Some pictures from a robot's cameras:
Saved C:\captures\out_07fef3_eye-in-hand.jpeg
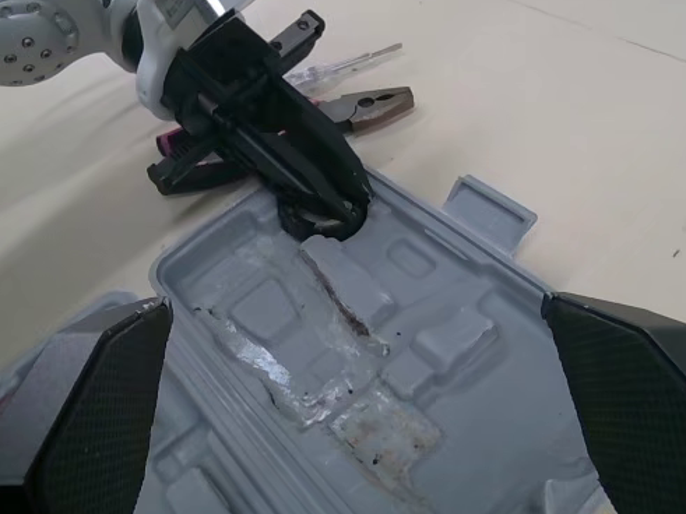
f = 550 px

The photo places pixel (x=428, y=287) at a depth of 23.6 centimetres.
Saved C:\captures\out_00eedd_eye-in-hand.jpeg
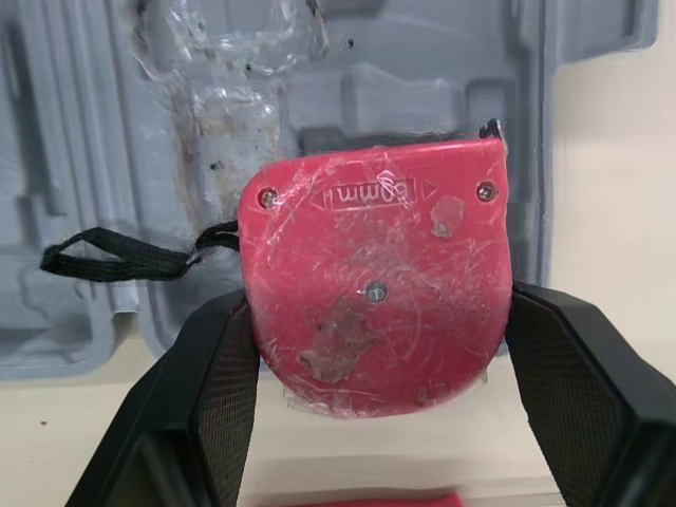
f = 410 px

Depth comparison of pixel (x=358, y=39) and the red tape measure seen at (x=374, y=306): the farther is pixel (x=358, y=39).
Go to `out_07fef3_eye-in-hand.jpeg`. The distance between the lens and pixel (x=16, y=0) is 22.8 centimetres.
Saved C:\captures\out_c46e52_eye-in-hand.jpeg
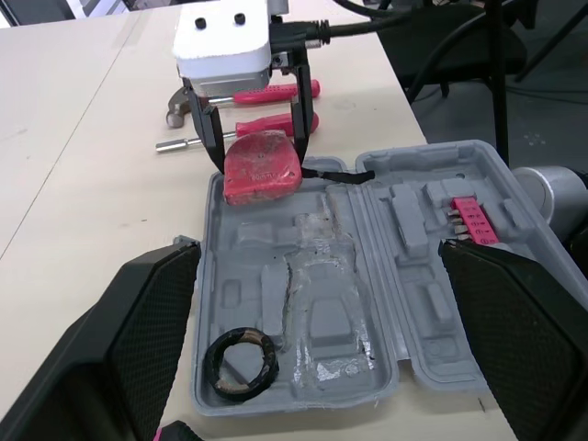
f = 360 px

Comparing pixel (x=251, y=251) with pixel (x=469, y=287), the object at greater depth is pixel (x=251, y=251).
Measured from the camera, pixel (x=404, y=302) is 22.7 centimetres away.
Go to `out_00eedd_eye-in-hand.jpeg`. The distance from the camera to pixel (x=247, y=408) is 8.6 centimetres.
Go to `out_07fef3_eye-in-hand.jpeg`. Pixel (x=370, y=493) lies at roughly 19.0 centimetres from the camera.
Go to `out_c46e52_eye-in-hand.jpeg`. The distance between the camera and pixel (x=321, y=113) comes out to 38.9 centimetres.
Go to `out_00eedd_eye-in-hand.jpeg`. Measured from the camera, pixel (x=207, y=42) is 11.1 centimetres away.
